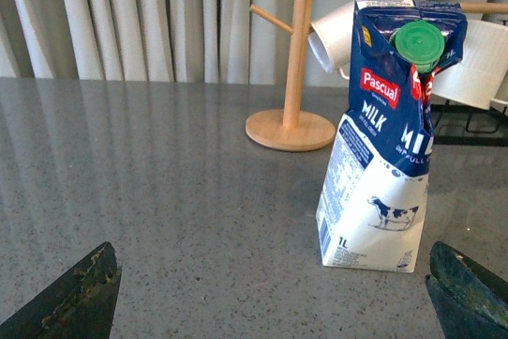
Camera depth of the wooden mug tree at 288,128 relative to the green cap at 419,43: farther.
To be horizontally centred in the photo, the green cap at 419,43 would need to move left.
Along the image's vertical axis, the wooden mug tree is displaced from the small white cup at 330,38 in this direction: down.
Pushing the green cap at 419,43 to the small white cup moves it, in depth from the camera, farther
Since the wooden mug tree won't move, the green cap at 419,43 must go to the left in the image to meet it.
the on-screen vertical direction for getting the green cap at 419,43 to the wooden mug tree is down
